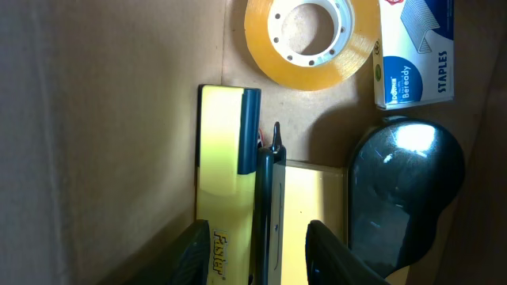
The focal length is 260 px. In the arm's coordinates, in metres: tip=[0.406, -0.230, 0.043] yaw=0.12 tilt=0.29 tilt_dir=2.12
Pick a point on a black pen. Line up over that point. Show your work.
Black pen: at (266, 190)
Spot straight below the gripper: (258, 213)
Offset right in the picture ≈ 0.003 m
Offset up in the picture ≈ 0.011 m
Picture right, in the arm's axes = (cos(yaw), sin(yaw)) = (cos(0.12), sin(0.12)) = (0.993, 0.120)
Picture up, in the arm's axes = (-sin(yaw), cos(yaw)) = (-0.120, 0.993)
Move = offset right × picture right + offset up × picture up = 0.003 × (0.993, 0.120) + 0.011 × (-0.120, 0.993) = (0.002, 0.011) m
Goal = tip + move = (0.406, -0.230) + (0.002, 0.011) = (0.408, -0.219) m
Distance to move = √(0.002² + 0.011²) = 0.011 m
Lined up before moving (within 0.02 m)? 0.011 < 0.02, so yes
